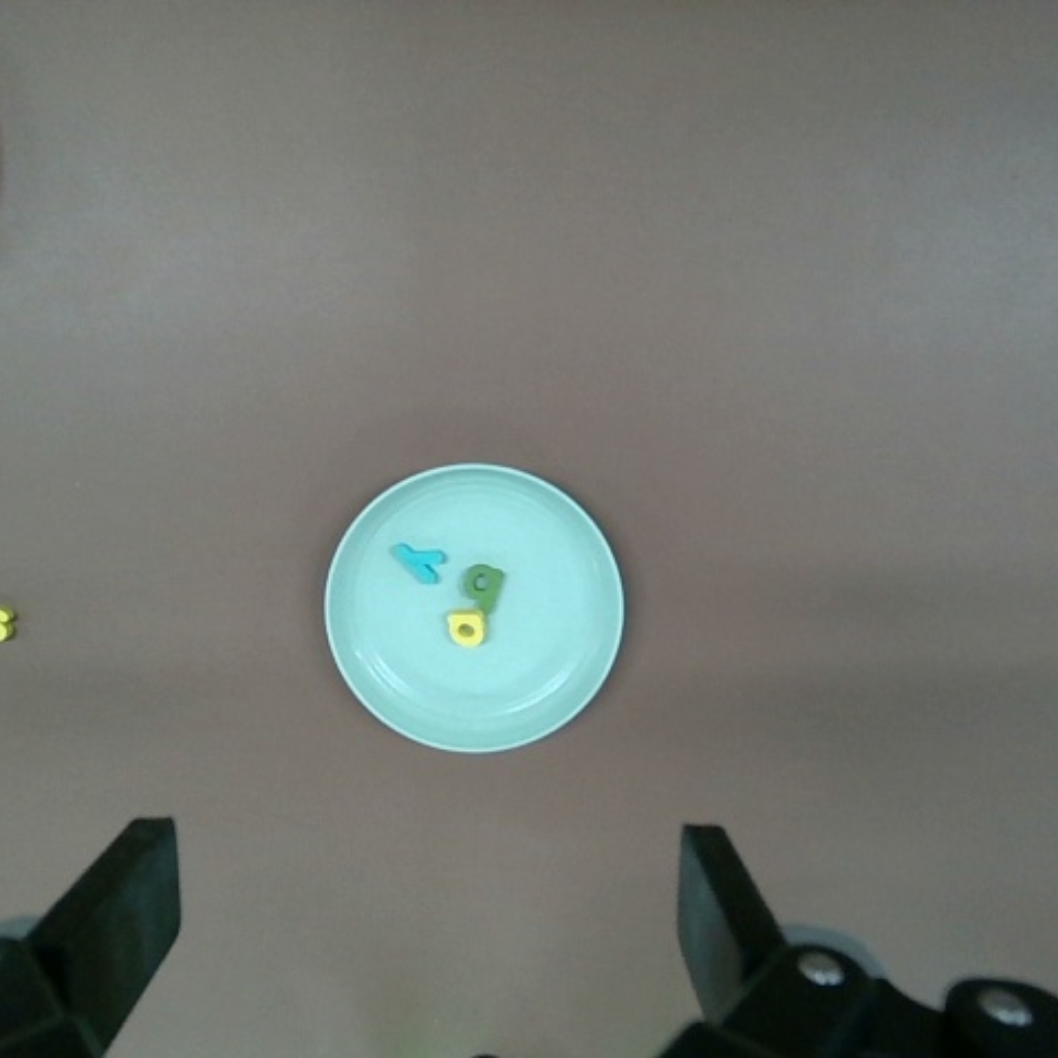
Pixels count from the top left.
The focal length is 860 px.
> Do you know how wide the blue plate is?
19.8 centimetres.
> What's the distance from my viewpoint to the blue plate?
59.6 centimetres.
